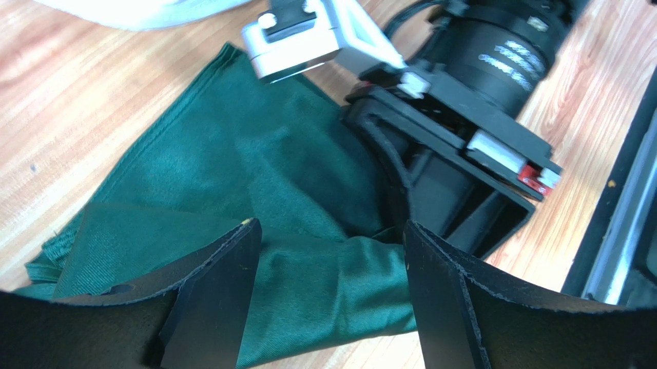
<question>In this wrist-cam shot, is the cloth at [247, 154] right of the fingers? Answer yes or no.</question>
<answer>No</answer>
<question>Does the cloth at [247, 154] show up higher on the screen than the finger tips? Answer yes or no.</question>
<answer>Yes</answer>
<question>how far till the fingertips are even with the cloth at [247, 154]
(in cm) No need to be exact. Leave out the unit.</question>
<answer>6</answer>
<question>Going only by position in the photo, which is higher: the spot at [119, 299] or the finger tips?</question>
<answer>The finger tips</answer>
